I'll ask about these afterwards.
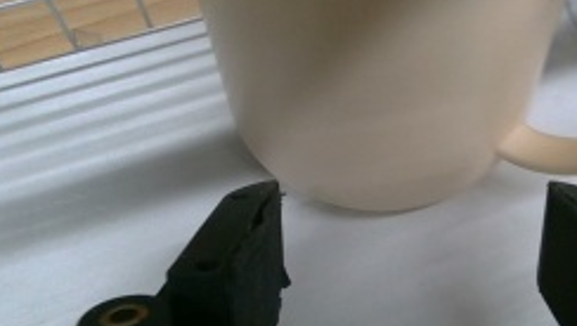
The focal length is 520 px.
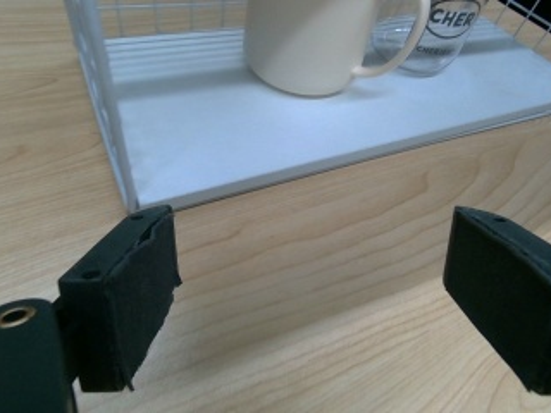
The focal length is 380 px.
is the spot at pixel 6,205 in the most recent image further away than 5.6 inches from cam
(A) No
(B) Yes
B

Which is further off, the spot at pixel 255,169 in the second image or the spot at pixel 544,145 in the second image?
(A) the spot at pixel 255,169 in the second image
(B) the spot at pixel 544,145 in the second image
B

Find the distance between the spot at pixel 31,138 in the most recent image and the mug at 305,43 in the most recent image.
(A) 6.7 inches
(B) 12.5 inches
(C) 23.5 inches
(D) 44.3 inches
A

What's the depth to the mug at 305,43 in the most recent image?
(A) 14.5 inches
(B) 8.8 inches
B

